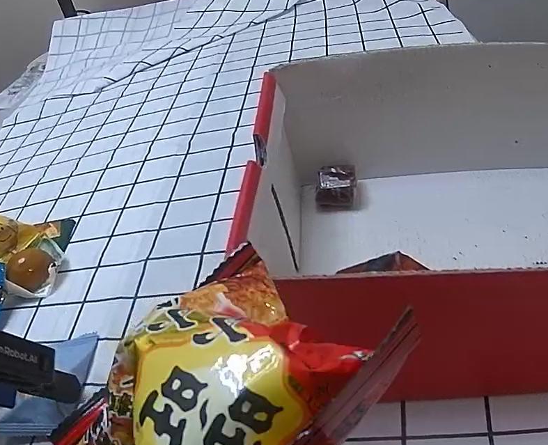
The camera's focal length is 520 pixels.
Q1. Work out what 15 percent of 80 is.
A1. 15 percent of 80 is 12.

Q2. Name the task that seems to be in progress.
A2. Packing snacks into a box

Q3. Which has the larger depth value, the red box @ 526,313 or the spot at pixel 196,400?
A3. The red box @ 526,313.

Q4. Compared with the spot at pixel 365,161, is the spot at pixel 284,350 closer to the camera?
A4. Yep.

Q5. Distance of the spot @ 338,185 from the lens?
A5. 15.1 inches.

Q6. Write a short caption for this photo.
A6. A shiny yellow and red snack packet in front of an open red box on a checked cloth.

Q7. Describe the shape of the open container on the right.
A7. Rectangular, with upright sides

Q8. Between the spot at pixel 457,228 and the spot at pixel 537,423, which is further from where the shot was taken?
A8. The spot at pixel 457,228.

